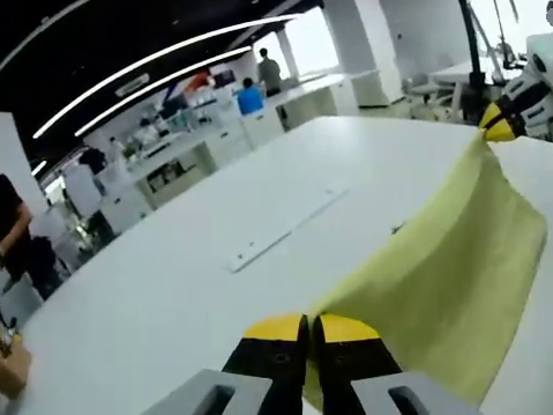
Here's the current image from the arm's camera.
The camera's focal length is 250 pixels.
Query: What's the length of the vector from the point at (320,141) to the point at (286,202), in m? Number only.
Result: 0.36
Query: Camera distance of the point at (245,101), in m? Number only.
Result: 2.41
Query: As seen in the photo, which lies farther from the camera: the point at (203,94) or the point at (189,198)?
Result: point at (203,94)
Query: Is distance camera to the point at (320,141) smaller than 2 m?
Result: yes
